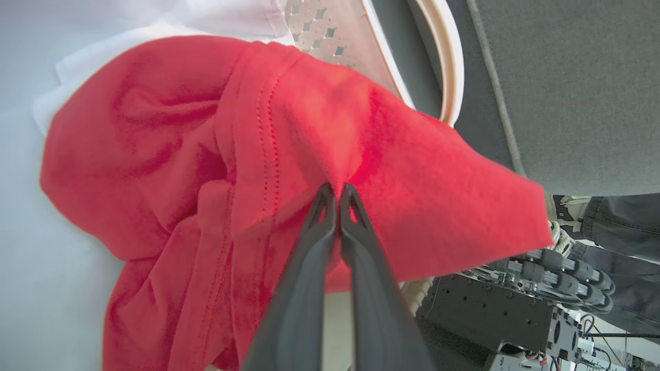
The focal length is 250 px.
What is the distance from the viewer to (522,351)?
0.249 m

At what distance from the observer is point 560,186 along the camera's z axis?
30.9 cm

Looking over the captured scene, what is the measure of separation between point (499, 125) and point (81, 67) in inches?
15.25

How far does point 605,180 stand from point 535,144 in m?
0.083

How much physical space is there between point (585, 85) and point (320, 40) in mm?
255

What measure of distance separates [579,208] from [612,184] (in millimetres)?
494

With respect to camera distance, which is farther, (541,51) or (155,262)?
(541,51)

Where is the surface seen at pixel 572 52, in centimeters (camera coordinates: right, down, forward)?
(22.1, -11.4, 22.2)

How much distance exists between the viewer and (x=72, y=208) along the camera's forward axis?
126 millimetres

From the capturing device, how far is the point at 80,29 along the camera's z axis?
0.115 meters

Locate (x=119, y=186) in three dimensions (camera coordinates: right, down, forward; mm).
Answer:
(-112, 5, 129)

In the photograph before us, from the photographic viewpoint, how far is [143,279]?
0.133m

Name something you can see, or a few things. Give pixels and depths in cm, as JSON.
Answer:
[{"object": "red garment", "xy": [170, 155], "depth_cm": 12.8}]

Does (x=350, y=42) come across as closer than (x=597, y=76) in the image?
Yes

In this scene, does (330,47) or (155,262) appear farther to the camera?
(330,47)

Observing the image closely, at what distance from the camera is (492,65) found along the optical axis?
0.897ft

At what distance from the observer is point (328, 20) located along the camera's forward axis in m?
0.163

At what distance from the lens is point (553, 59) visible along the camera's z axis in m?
0.234
